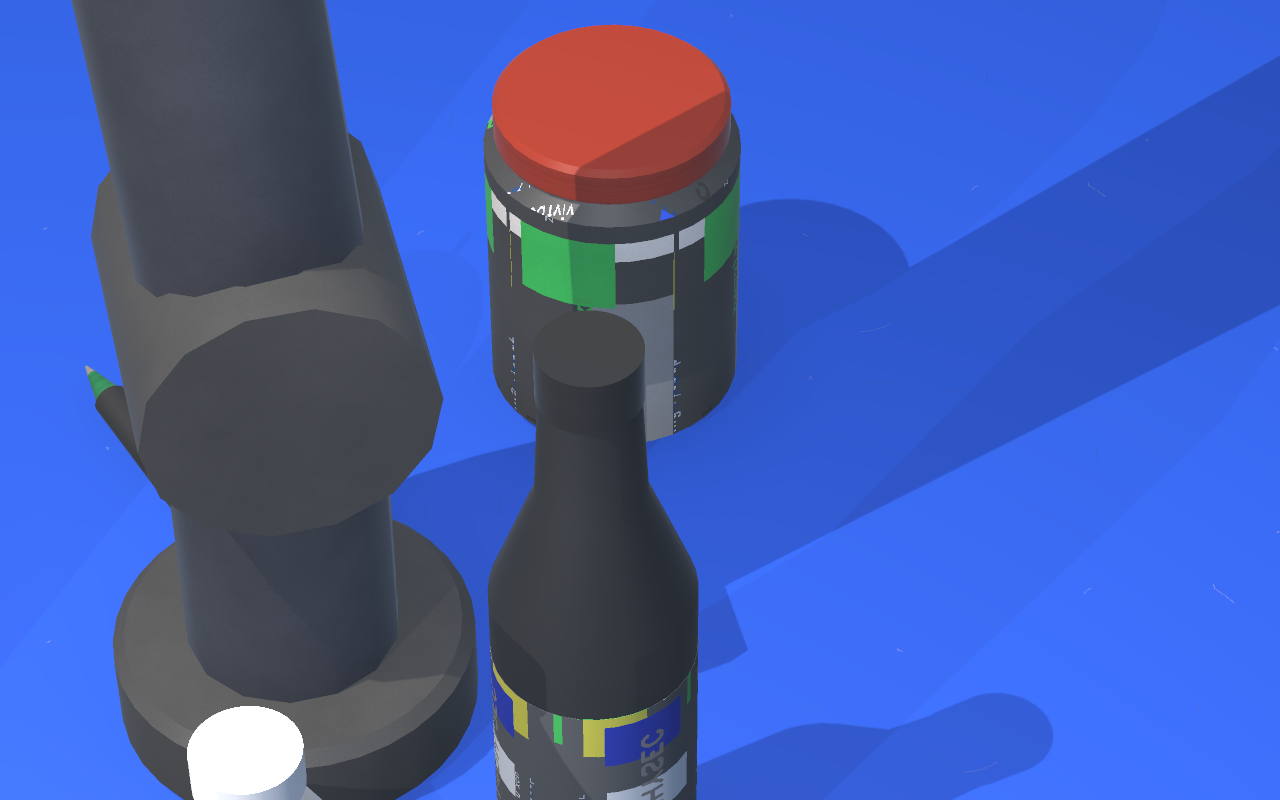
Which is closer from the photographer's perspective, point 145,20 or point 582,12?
point 145,20

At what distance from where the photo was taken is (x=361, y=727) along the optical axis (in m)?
1.167

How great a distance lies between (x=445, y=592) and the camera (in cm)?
120.8

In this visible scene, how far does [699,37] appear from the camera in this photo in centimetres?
146.8

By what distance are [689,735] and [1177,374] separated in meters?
0.312

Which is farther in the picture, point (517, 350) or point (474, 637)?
point (517, 350)

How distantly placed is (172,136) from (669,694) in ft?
0.697

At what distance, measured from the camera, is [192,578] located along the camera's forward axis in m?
1.156

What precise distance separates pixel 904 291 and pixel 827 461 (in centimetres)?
9.2

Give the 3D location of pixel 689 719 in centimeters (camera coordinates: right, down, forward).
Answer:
(1.4, 9.3, 109.1)

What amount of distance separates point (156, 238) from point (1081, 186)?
46.6 centimetres

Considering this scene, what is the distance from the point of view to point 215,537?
1.130 metres

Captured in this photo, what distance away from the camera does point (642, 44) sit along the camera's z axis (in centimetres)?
126.4

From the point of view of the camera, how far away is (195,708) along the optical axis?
1173mm

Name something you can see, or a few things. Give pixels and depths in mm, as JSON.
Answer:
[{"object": "jar", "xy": [616, 210], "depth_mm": 1228}]

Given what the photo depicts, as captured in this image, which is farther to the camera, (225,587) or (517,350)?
(517,350)

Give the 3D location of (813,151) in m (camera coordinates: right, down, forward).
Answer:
(0.065, -0.094, 1.419)

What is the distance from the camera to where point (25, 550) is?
127.1 cm
